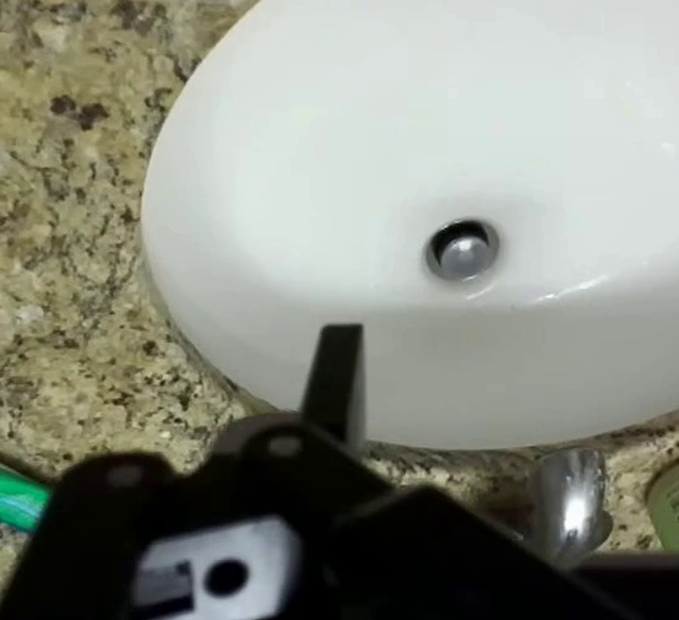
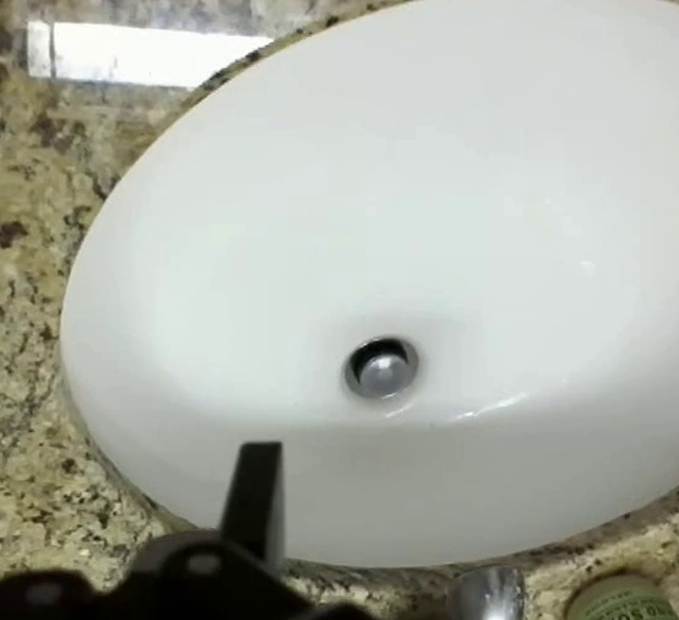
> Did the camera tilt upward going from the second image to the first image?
no
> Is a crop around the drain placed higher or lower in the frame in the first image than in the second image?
higher
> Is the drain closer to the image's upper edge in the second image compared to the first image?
no
